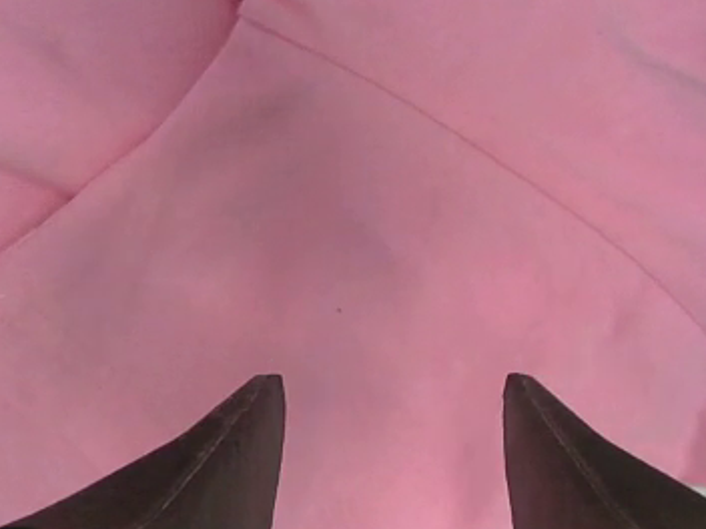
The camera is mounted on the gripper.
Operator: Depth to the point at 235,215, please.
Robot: 19.8 centimetres
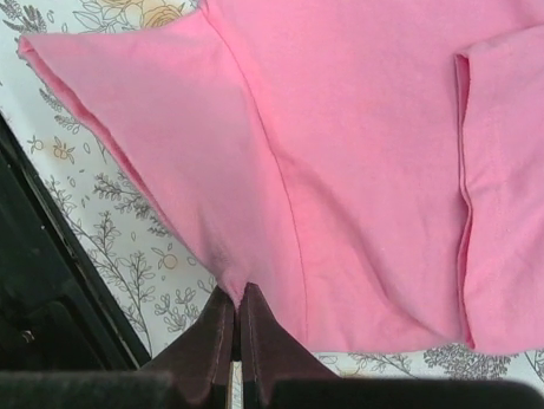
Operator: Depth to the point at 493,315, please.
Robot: 26.3 centimetres
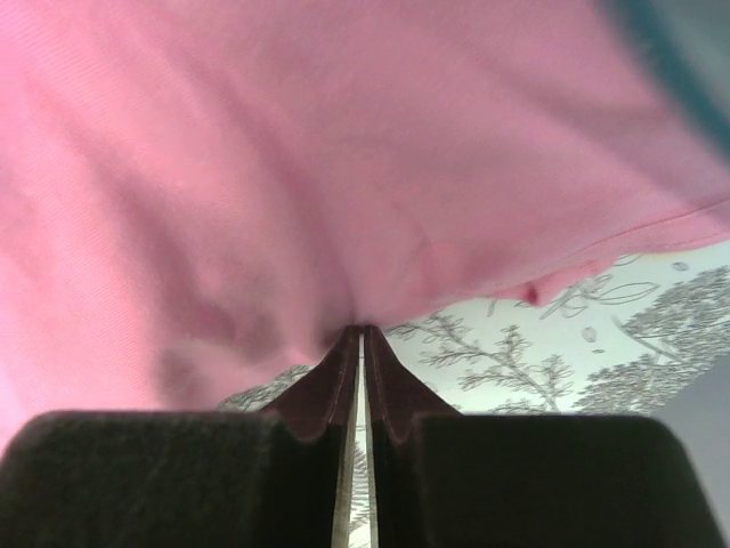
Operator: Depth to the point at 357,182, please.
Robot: 12.6 centimetres
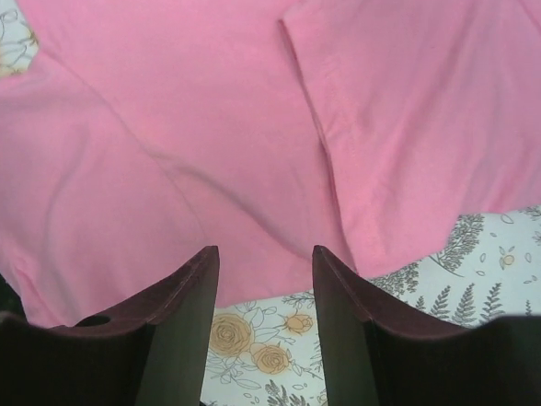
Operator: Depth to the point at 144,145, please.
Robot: 24.1 centimetres
